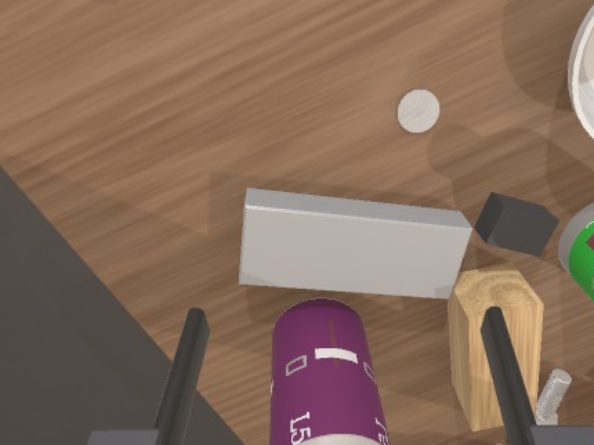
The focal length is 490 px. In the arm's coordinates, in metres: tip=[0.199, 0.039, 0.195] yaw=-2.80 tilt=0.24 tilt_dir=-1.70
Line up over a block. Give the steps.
Block: at (350, 245)
Going straight down, the gripper lands at: (314, 143)
Gap right in the image ≈ 0.018 m
Gap up in the image ≈ -0.055 m
Image right, in the arm's axes = (cos(yaw), sin(yaw)) = (cos(-2.80), sin(-2.80)) = (-0.942, -0.335)
Image up, in the arm's axes = (-sin(yaw), cos(yaw)) = (0.335, -0.942)
Move = gap right × image right + gap up × image up = 0.018 × (-0.942, -0.335) + (-0.055) × (0.335, -0.942) = (-0.035, 0.046) m
Target = tip + move = (0.199, 0.039) + (-0.035, 0.046) = (0.164, 0.085) m
Length of the move = √((-0.035)² + 0.046²) = 0.058 m
Lined up before moving (within 0.02 m)? 0.058 ≥ 0.02, so no
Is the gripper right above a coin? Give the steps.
Coin: at (417, 111)
Going straight down, the gripper lands at: (314, 143)
Gap right in the image ≈ 0.060 m
Gap up in the image ≈ 0.017 m
Image right, in the arm's axes = (cos(yaw), sin(yaw)) = (cos(-2.80), sin(-2.80)) = (-0.942, -0.335)
Image up, in the arm's axes = (-sin(yaw), cos(yaw)) = (0.335, -0.942)
Move = gap right × image right + gap up × image up = 0.060 × (-0.942, -0.335) + 0.017 × (0.335, -0.942) = (-0.051, -0.036) m
Target = tip + move = (0.199, 0.039) + (-0.051, -0.036) = (0.148, 0.003) m
Length of the move = √((-0.051)² + (-0.036)²) = 0.062 m
Lined up (within 0.02 m)? 0.062 ≥ 0.02, so no
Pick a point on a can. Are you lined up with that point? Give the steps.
Can: at (325, 406)
Going straight down, the gripper lands at: (314, 143)
Gap right in the image ≈ -0.004 m
Gap up in the image ≈ -0.108 m
Image right, in the arm's axes = (cos(yaw), sin(yaw)) = (cos(-2.80), sin(-2.80)) = (-0.942, -0.335)
Image up, in the arm's axes = (-sin(yaw), cos(yaw)) = (0.335, -0.942)
Move = gap right × image right + gap up × image up = -0.004 × (-0.942, -0.335) + (-0.108) × (0.335, -0.942) = (-0.032, 0.103) m
Target = tip + move = (0.199, 0.039) + (-0.032, 0.103) = (0.167, 0.142) m
Length of the move = √((-0.032)² + 0.103²) = 0.108 m
Lined up (within 0.02 m)? 0.108 ≥ 0.02, so no
